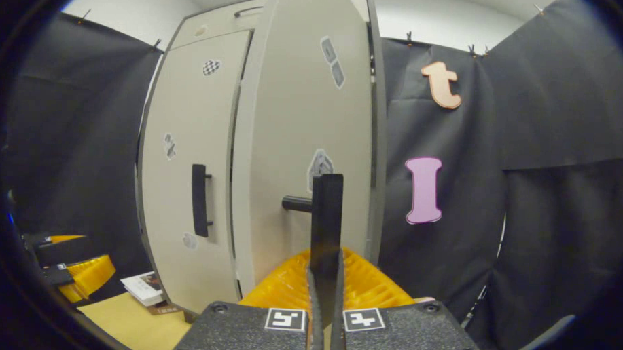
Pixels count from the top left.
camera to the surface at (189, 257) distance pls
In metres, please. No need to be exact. The camera is 0.38 m from the surface at (189, 257).
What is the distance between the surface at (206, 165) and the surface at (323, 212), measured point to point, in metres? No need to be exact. Estimated: 0.31 m.
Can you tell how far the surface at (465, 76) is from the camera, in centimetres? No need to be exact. It's 69 cm away.
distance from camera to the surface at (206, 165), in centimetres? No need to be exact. 35 cm, roughly.
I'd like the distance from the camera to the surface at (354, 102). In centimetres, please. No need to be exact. Close to 23 cm.
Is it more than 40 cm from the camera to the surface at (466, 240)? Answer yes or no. Yes
